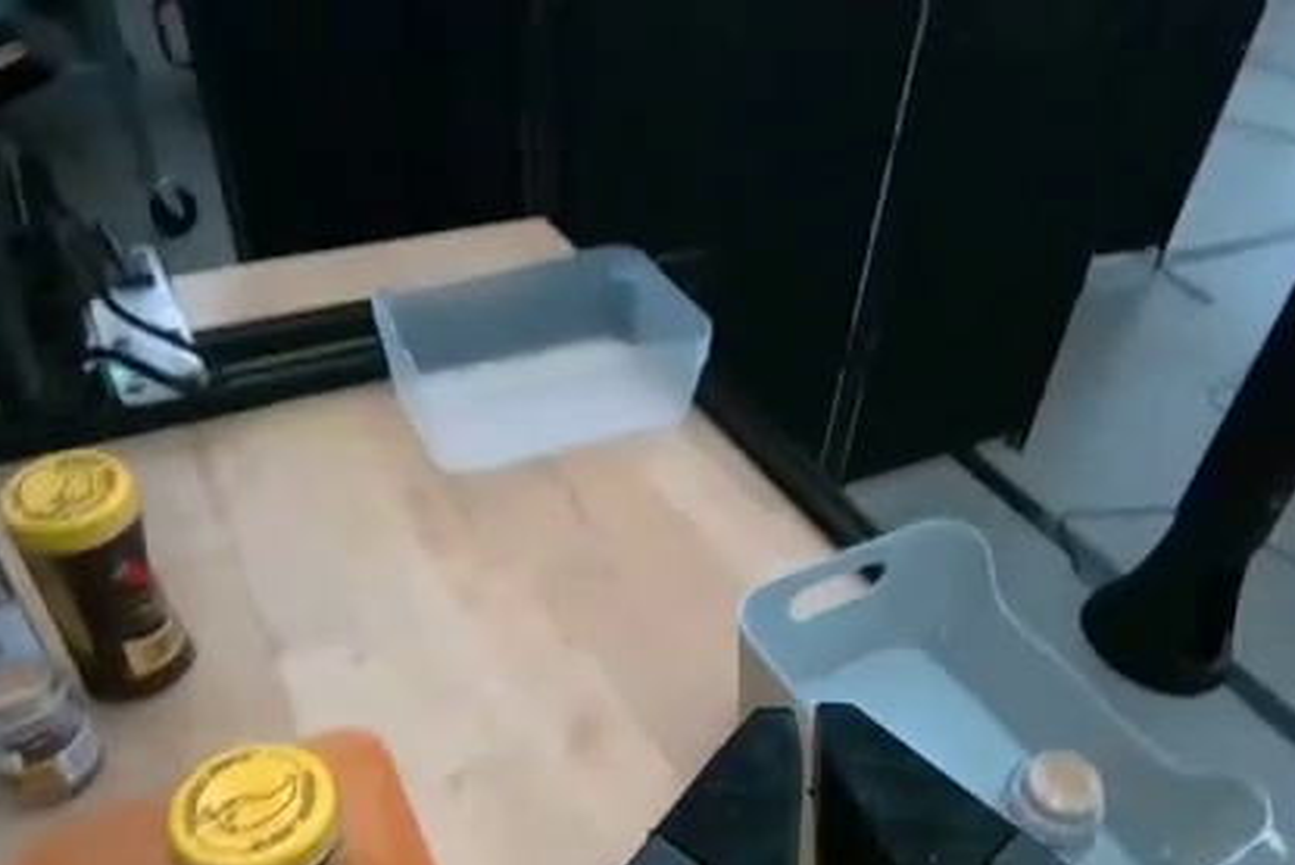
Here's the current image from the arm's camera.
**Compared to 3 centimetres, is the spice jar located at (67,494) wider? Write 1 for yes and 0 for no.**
1

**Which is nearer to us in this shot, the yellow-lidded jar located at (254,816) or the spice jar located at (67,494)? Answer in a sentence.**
The yellow-lidded jar is nearer the lens.

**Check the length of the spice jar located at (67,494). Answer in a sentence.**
It's 11.3 centimetres long.

